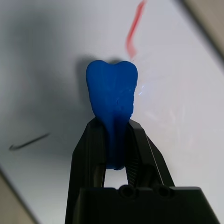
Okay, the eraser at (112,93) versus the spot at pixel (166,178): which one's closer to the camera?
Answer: The spot at pixel (166,178) is closer to the camera.
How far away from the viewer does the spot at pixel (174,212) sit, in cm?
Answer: The depth is 6.1 centimeters.
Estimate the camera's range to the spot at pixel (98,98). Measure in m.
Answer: Roughly 0.122 meters.
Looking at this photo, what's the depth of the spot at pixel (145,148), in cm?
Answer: It's about 10.0 centimeters away.
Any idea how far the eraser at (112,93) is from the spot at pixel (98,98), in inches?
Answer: 0.4 inches
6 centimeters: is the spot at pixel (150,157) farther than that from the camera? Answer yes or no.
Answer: yes
